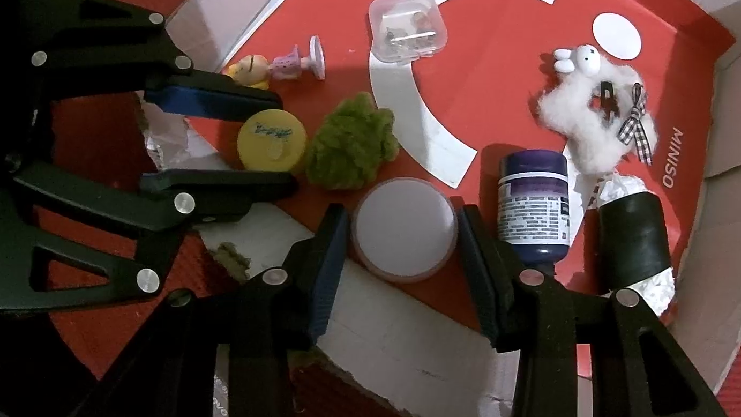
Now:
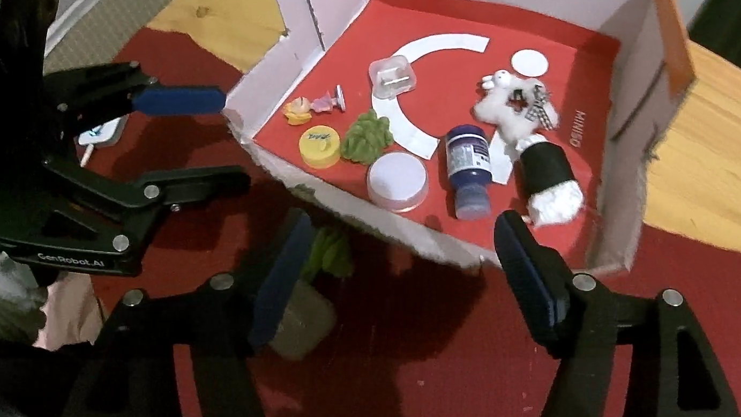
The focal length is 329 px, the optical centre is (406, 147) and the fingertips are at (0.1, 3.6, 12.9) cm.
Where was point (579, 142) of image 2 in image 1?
[673, 181]
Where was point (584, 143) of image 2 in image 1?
[678, 183]
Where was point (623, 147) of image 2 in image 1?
[726, 203]
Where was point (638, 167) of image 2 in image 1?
out of view
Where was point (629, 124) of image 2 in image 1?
[740, 171]
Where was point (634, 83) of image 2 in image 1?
out of view
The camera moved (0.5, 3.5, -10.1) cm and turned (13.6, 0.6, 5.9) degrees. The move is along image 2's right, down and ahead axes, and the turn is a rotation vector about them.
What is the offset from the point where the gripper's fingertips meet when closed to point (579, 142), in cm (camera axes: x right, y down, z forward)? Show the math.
Match in image 1: (673, 181)
Lens distortion: too large to triangulate
Depth by eye ≈ 22.2 cm
Right of the camera ≈ 13.0 cm
Down from the camera ≈ -0.3 cm
Offset = (right, down, depth) − fingertips = (13.0, -0.3, 22.2) − (0.1, 3.6, 12.9) = (12.9, -3.9, 9.3) cm
Between the fingers? no
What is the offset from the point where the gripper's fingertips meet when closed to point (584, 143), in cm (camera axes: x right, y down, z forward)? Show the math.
Match in image 1: (678, 183)
Lens distortion: too large to triangulate
Depth by eye ≈ 22.1 cm
Right of the camera ≈ 13.4 cm
Down from the camera ≈ -0.2 cm
Offset = (right, down, depth) − fingertips = (13.4, -0.2, 22.1) − (0.1, 3.6, 12.9) = (13.3, -3.8, 9.2) cm
Between the fingers? no
